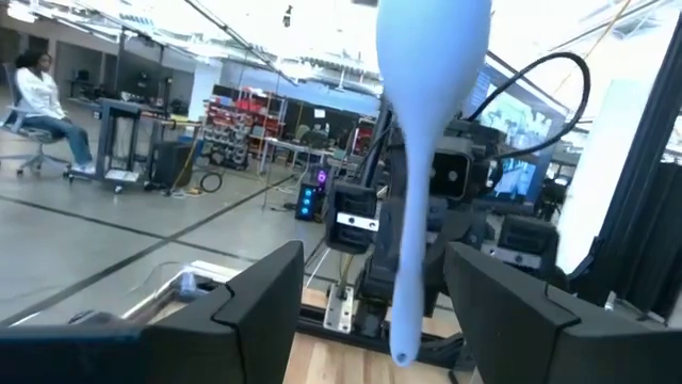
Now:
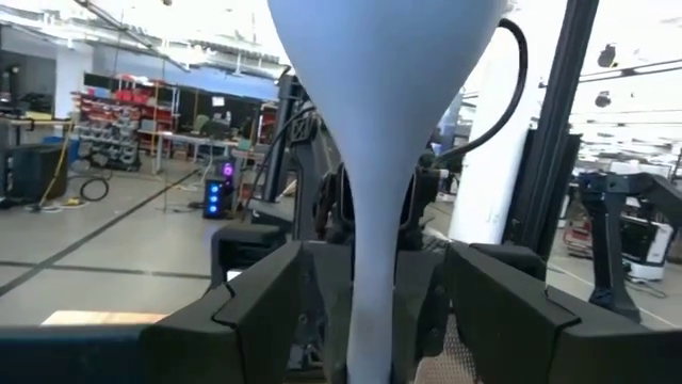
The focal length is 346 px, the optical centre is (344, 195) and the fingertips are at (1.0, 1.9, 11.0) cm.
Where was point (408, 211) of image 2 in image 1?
[462, 188]
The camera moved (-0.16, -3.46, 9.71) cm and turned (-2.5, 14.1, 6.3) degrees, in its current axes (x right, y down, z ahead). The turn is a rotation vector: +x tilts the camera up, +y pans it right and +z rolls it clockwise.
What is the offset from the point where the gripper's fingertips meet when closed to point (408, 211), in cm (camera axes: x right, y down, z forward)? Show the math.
Match in image 1: (462, 188)
Lens distortion: small
Corrected for the turn = (462, 188) rotated by (2.5, -14.1, -6.3) degrees = (371, 166)
Disparity in y = 166 - 211 = -45 px
Pixels from centre = 166 - 195 = -29 px
Depth = (focal length × move down - pixels from centre × move ahead) / disparity = (346 × (-3.46) - (-29) × 9.71) / (-45) = (-1197.16 - (-281.59)) / (-45) = -915.57 / (-45) = 20.3 cm
Right of the camera = (x - centre x) × depth / focal length = (408 - 344) × 20.3 / 346 = 3.8 cm
Down from the camera = (y - centre y) × depth / focal length = (211 - 195) × 20.3 / 346 = 0.9 cm
Offset = (right, down, depth) - fingertips = (3.8, 0.9, 20.3) - (1.0, 1.9, 11.0) = (2.8, -1.0, 9.3) cm
Is that point where the fingertips would close? no
